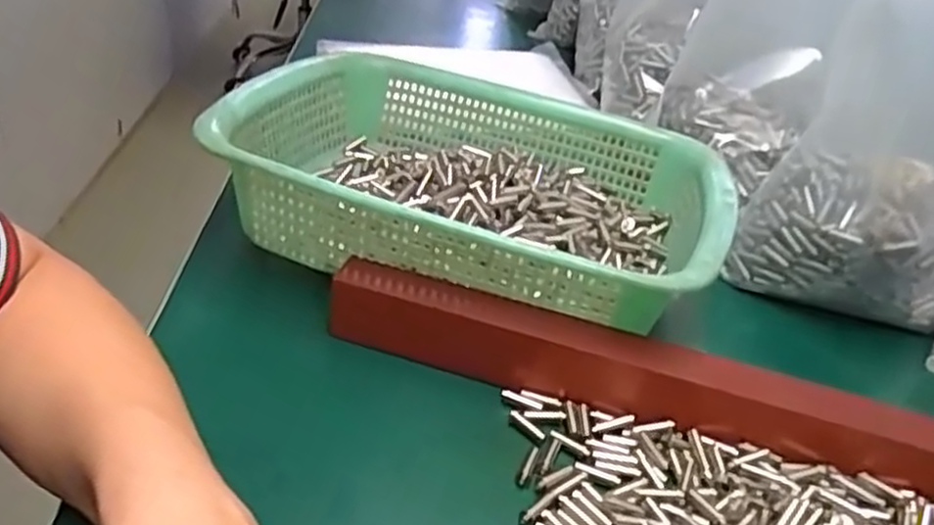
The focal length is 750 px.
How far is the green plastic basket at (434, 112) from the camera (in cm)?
47.8
